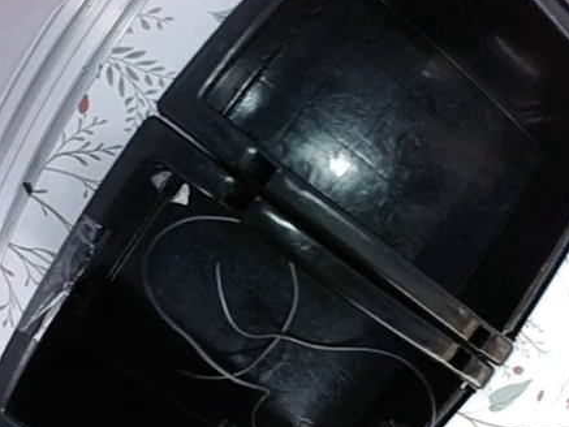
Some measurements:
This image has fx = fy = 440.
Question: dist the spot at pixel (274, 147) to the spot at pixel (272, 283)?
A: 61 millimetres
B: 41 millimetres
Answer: A

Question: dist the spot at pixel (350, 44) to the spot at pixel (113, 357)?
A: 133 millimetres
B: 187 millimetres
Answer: B

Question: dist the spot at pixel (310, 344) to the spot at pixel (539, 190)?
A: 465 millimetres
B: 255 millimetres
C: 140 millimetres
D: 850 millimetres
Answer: C

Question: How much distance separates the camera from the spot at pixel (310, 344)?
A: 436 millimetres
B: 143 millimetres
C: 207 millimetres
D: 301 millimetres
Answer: C

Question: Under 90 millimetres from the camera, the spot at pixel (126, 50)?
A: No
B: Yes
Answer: A

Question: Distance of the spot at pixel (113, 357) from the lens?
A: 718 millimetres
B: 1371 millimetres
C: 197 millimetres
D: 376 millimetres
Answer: C

